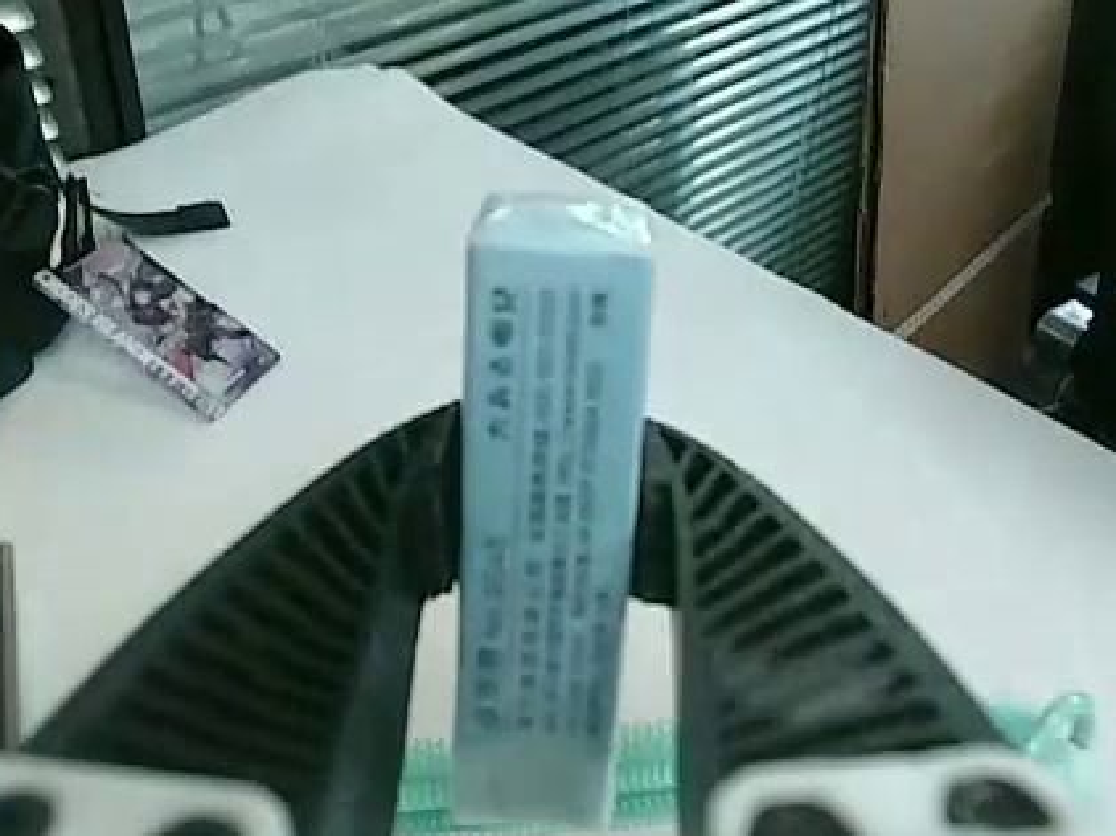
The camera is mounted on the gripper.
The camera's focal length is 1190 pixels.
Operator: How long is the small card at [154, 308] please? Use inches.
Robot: Around 4.2in long.
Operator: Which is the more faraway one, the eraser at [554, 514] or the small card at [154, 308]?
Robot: The small card is deeper.
